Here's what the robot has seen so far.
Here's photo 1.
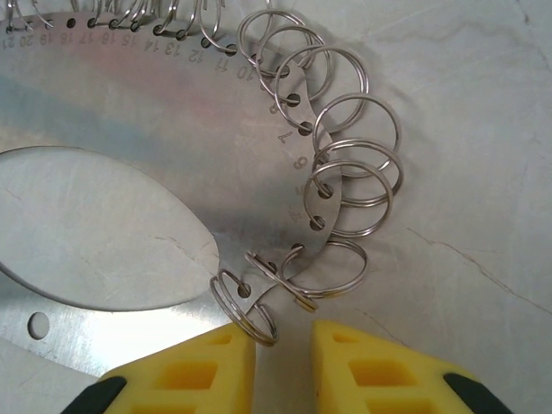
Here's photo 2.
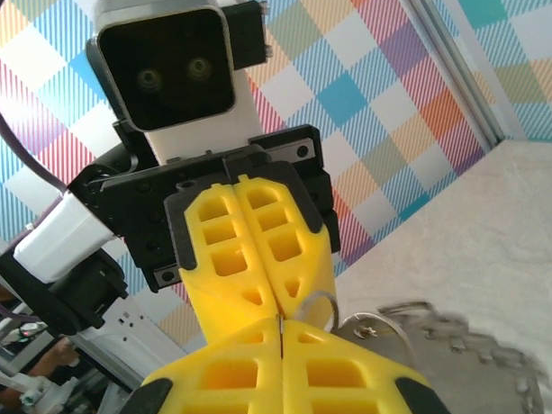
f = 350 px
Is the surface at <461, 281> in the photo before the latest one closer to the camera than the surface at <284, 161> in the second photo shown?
yes
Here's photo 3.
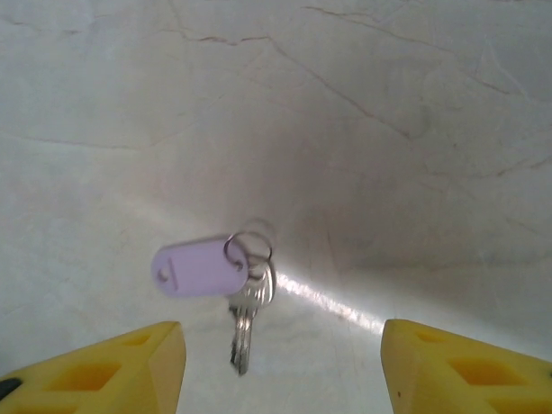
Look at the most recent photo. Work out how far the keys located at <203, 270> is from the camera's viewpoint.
0.147 meters
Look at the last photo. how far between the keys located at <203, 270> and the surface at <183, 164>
0.045 meters
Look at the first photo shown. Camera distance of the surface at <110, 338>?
0.112 meters
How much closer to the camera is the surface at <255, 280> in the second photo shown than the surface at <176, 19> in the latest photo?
0.028 meters
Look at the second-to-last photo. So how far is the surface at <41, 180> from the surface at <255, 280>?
0.772 meters
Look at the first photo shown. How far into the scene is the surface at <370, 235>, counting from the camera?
0.096 meters
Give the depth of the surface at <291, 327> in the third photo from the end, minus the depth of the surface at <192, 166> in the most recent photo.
-0.044 meters
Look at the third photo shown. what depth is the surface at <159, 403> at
0.078 meters
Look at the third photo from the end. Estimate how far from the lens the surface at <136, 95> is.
0.123 meters
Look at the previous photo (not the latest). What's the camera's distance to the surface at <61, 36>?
0.660 meters
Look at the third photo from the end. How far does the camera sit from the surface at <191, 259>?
0.109 meters
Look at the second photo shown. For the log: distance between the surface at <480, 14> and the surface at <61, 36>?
0.785 meters
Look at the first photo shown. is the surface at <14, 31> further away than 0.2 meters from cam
no
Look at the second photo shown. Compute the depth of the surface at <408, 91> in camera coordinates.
0.794 meters
